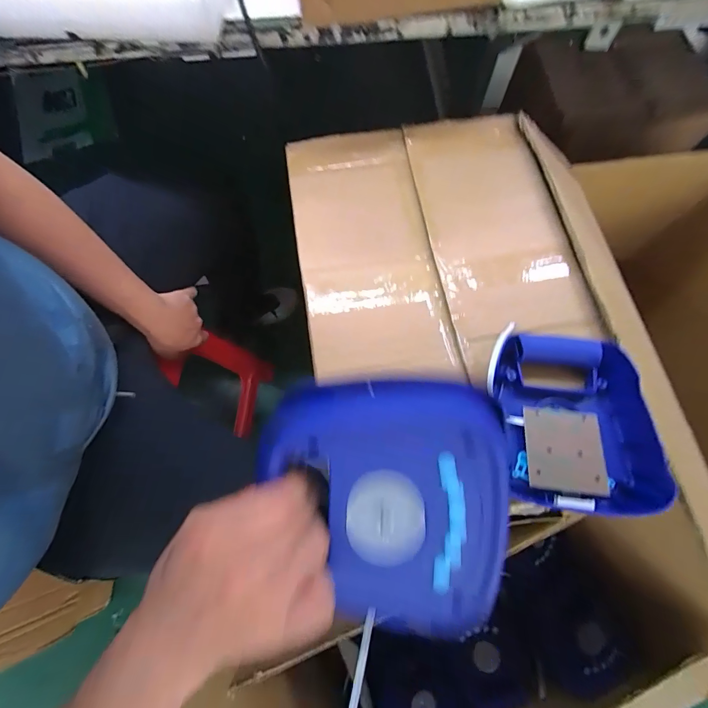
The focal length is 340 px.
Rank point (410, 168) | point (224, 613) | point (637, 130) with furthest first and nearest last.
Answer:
1. point (637, 130)
2. point (410, 168)
3. point (224, 613)

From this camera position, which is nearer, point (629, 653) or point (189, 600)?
point (189, 600)

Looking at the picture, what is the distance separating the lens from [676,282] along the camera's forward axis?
0.788 m

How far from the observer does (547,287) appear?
0.438 metres

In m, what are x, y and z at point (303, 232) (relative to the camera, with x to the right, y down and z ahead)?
(-0.070, -0.166, 0.466)

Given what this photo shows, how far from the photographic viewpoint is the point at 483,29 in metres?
0.444

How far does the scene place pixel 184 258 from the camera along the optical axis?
0.747 metres

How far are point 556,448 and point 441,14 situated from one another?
1.738ft

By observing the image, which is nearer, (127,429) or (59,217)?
(59,217)

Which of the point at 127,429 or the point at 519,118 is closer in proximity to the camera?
the point at 127,429

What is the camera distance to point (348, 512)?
0.752 feet

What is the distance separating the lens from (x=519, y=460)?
1.177 feet

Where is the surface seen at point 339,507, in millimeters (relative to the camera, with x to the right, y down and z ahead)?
(-10, 104, 230)

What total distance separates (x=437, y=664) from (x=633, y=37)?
4.872 ft

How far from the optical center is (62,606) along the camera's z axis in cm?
67.6

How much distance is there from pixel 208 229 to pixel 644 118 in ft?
3.370

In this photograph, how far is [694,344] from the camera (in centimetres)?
75.3

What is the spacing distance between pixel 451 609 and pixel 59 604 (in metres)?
0.844

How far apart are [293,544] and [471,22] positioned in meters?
0.599

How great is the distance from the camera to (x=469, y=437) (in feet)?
0.723

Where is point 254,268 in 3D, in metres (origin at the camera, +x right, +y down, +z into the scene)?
(-0.239, -0.205, 0.822)

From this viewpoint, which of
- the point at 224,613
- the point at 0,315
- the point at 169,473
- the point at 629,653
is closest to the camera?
the point at 224,613

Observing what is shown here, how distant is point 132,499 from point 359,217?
17.59 inches
